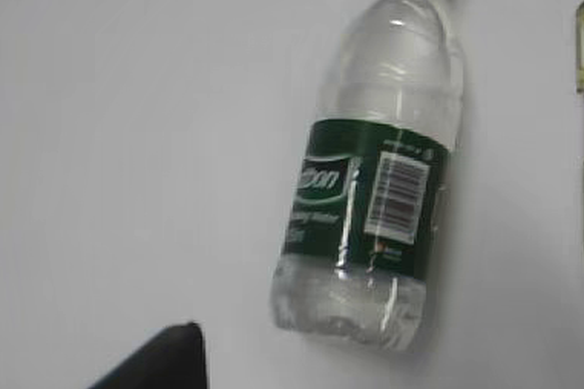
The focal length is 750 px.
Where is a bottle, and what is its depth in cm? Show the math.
Position in the image: (350, 274)
Opposite edges: (316, 122), (453, 149)
Apparent span = √((453 − 316)² + (149 − 122)²) = 140 px
Physical span ≈ 5.5 cm
Depth = focal length × physical span / apparent span = 750 × 5.5 / 140 = 29.5 cm
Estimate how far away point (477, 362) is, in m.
0.311
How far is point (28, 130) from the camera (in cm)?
34.5
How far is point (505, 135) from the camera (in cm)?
33.5
